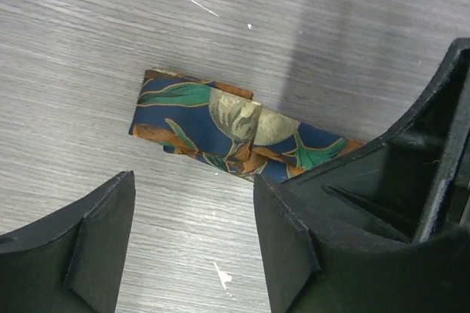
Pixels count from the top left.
Q: Work out how far left or right the fabric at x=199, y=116 is from the claw.
A: 0.3 centimeters to the right
Q: Question for the scene: gripper goes 10 centimeters ahead in its facing direction — is the fabric still beyond it?
A: no
